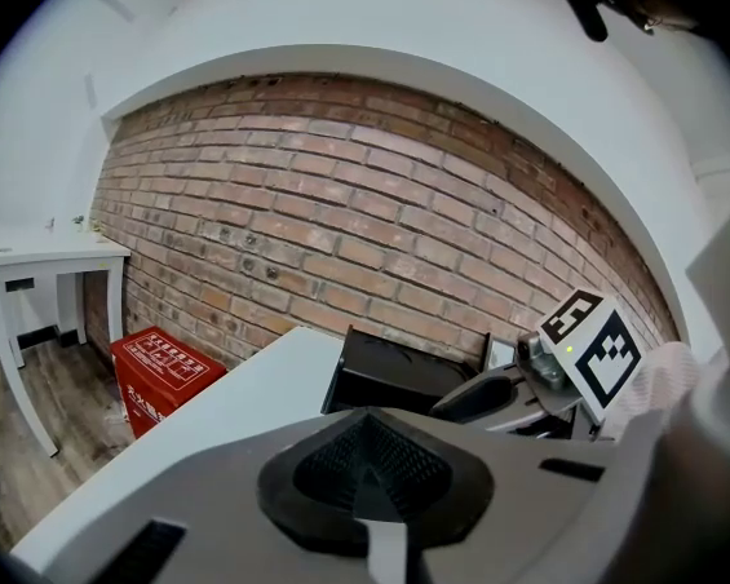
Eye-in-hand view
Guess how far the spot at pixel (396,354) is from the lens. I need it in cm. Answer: 29.4 centimetres.
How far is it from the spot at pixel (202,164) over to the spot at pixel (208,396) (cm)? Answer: They're about 68.2 centimetres apart.
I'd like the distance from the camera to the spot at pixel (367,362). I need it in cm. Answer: Looks like 23.8 centimetres.
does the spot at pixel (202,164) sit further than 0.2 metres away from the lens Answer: yes
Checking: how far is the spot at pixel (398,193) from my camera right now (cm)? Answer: Around 43.6 centimetres.
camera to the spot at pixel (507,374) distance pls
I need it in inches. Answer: Estimated at 6.3 inches.
